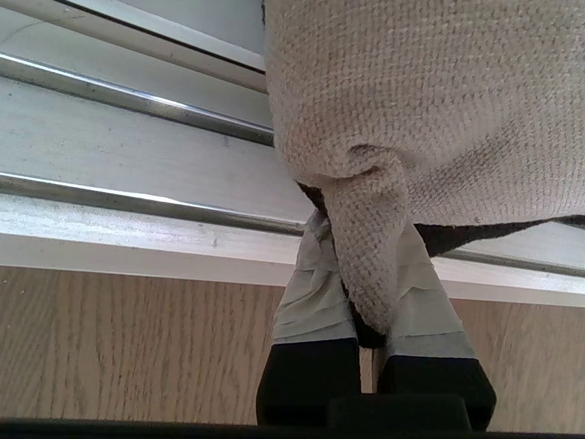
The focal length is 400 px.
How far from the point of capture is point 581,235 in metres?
0.358

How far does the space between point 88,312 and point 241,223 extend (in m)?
0.115

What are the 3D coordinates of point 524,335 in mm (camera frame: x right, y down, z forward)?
(271, 135, 447)

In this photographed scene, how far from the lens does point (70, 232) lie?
0.181 meters

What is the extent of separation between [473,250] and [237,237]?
0.587ft

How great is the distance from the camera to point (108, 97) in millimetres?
177

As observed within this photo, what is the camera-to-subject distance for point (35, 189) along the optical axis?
0.172 m

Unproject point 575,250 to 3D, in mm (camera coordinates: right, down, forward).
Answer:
(266, 29, 357)

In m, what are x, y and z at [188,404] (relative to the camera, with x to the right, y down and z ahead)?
(-0.072, 0.129, 0.281)

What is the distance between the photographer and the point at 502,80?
10.1 centimetres

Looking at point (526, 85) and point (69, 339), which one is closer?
point (526, 85)

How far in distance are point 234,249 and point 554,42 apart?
162 mm

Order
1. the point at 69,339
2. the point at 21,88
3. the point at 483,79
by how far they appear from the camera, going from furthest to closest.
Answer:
1. the point at 69,339
2. the point at 21,88
3. the point at 483,79

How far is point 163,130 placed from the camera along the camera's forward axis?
0.621 ft

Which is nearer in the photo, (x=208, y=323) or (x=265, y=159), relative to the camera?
(x=265, y=159)

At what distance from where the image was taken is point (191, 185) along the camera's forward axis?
0.198m

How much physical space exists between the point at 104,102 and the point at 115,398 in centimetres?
18.7

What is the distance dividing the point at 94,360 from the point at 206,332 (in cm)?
6.8

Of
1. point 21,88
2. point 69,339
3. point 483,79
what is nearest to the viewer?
point 483,79

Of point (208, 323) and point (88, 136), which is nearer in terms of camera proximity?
point (88, 136)

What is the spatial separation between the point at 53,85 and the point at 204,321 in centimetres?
16.7

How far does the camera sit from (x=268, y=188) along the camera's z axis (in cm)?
21.5

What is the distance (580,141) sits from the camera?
117 millimetres
